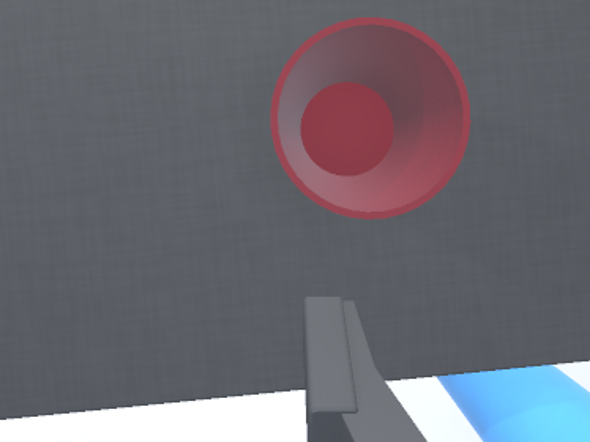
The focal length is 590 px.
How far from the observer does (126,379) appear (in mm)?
334

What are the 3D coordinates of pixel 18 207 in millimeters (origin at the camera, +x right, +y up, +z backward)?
(-151, 8, -322)

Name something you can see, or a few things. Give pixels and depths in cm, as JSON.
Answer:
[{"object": "cup", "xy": [369, 117], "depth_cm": 31.8}]

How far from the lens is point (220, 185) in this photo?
1.063 feet

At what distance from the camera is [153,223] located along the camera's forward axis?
1.067 ft

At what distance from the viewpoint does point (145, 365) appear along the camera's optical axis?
0.333 metres

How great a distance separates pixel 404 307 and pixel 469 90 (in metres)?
0.126

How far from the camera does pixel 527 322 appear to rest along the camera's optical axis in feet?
1.106

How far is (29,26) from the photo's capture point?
0.312 m

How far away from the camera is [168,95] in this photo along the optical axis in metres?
0.318

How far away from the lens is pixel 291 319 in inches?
13.11

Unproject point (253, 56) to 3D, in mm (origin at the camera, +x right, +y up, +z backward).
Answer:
(-23, 91, -317)
